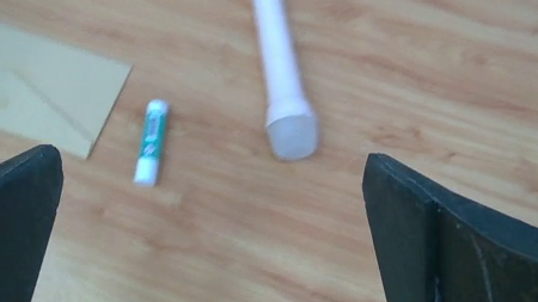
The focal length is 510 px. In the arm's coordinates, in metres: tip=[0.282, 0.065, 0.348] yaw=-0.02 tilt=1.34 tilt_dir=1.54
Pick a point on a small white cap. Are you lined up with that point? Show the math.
Small white cap: pixel (145, 176)
Where the gripper would land if lowered straight down: (203, 290)
Offset right in the picture ≈ -0.057 m
Offset up in the picture ≈ 0.098 m
Picture right, in the arm's axes = (cos(yaw), sin(yaw)) = (cos(-0.02), sin(-0.02)) = (1.000, -0.020)
Picture up, in the arm's axes = (-sin(yaw), cos(yaw)) = (0.020, 1.000)
Move = offset right · picture right + offset up · picture up = -0.057 · (1.000, -0.020) + 0.098 · (0.020, 1.000) = (-0.055, 0.099) m
Target = tip + move = (0.282, 0.065) + (-0.055, 0.099) = (0.227, 0.164) m
Distance to move = √((-0.055)² + 0.099²) = 0.113 m
Lined up (within 0.02 m)? 0.113 ≥ 0.02, so no
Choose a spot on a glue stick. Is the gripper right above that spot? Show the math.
Glue stick: pixel (156, 116)
Where the gripper would land if lowered straight down: (203, 290)
Offset right in the picture ≈ -0.050 m
Offset up in the picture ≈ 0.158 m
Picture right, in the arm's axes = (cos(yaw), sin(yaw)) = (cos(-0.02), sin(-0.02)) = (1.000, -0.020)
Picture up, in the arm's axes = (-sin(yaw), cos(yaw)) = (0.020, 1.000)
Move = offset right · picture right + offset up · picture up = -0.050 · (1.000, -0.020) + 0.158 · (0.020, 1.000) = (-0.047, 0.159) m
Target = tip + move = (0.282, 0.065) + (-0.047, 0.159) = (0.235, 0.224) m
Distance to move = √((-0.047)² + 0.159²) = 0.166 m
Lined up (within 0.02 m)? 0.166 ≥ 0.02, so no
